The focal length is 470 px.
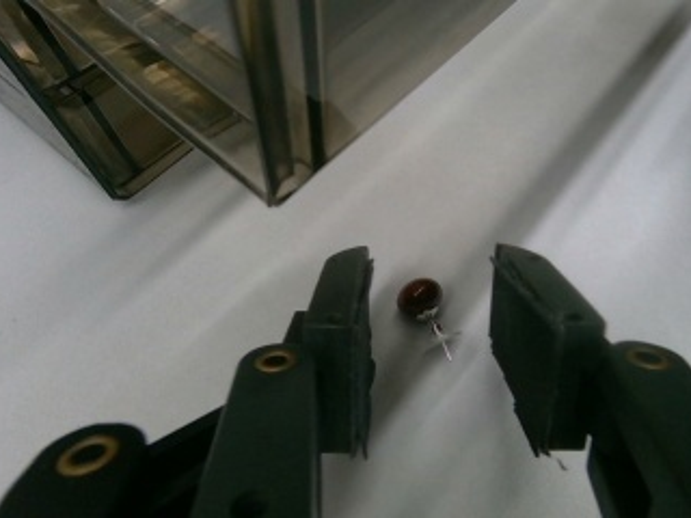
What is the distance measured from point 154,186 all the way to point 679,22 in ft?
0.652

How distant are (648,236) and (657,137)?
0.040m

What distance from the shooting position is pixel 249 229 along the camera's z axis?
13.1cm

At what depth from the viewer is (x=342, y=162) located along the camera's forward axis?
0.462 feet

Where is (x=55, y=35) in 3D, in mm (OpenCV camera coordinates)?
(-56, -43, 95)

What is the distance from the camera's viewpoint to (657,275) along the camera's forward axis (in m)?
0.122

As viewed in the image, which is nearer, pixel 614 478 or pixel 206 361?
pixel 614 478

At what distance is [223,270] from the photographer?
0.411ft

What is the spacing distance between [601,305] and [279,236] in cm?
8.8

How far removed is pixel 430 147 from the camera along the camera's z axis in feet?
0.470

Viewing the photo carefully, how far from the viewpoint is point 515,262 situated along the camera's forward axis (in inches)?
3.34

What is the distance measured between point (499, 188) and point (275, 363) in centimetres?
9.4

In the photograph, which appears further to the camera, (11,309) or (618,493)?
(11,309)

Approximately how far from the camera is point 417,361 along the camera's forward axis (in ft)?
0.370

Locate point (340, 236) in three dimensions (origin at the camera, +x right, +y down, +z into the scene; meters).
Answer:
(-0.001, -0.006, 0.130)

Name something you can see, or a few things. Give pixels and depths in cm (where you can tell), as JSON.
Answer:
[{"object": "small dark red bead", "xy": [419, 296], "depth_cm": 11.1}, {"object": "short silver pin", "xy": [441, 342], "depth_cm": 11.5}, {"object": "smoky clear box", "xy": [249, 87]}]

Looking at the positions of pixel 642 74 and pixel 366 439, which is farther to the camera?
pixel 642 74

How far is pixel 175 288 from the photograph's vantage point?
0.404 feet
